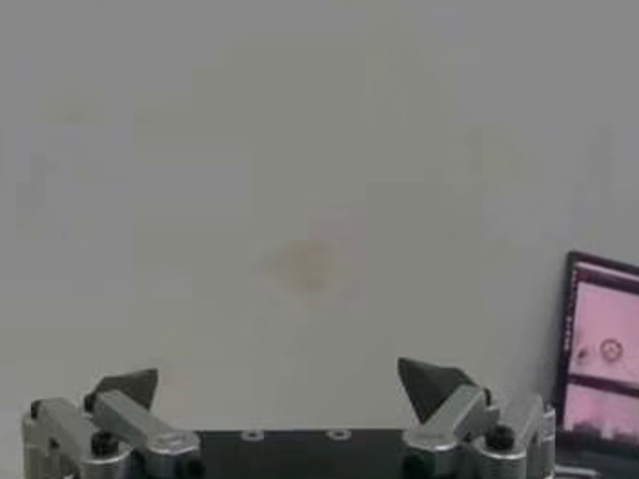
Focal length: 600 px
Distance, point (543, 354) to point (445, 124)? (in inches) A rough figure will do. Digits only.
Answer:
12
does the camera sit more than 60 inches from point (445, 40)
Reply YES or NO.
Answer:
NO.
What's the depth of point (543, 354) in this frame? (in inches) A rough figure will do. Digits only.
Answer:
31
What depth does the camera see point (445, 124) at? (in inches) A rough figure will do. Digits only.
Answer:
30
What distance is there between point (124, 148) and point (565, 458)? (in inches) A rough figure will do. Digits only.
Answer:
25
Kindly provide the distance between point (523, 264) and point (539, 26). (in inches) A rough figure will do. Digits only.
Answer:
12
